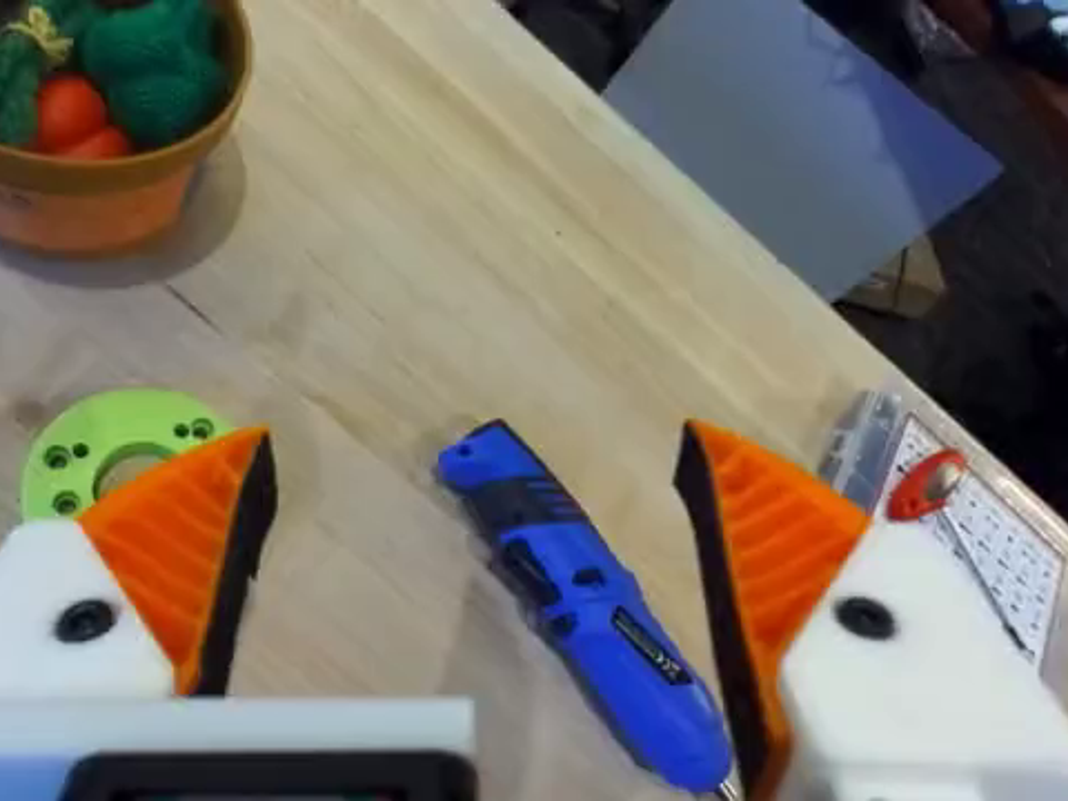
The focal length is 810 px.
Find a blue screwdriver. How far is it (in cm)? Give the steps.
Location: (568, 577)
Opposite edges: (554, 647), (640, 587)
Size in pixels = √((640 − 554)² + (647 − 587)²) = 105 px
Actual size ≈ 5.0 cm
Distance from the camera = focal length × actual size / size in pixels = 810 × 5.0 / 105 = 38.6 cm
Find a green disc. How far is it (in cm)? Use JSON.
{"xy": [127, 426], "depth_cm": 34.1}
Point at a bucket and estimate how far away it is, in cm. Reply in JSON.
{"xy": [63, 208], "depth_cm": 31.4}
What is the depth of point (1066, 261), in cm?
255.7
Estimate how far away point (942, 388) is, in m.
2.073
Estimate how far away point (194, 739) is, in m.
0.093
